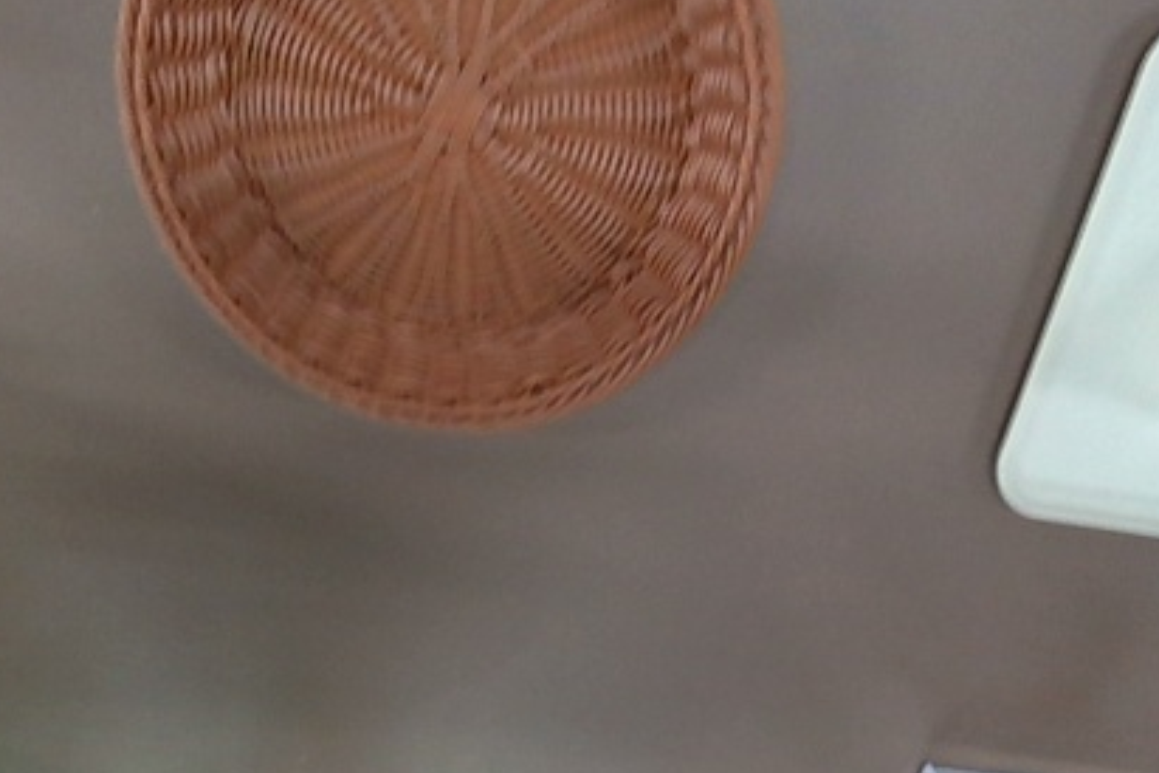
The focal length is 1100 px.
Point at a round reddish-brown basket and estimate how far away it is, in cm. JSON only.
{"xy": [455, 88], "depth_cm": 52.0}
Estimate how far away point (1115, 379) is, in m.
0.587
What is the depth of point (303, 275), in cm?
55.4
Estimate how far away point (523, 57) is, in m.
0.510
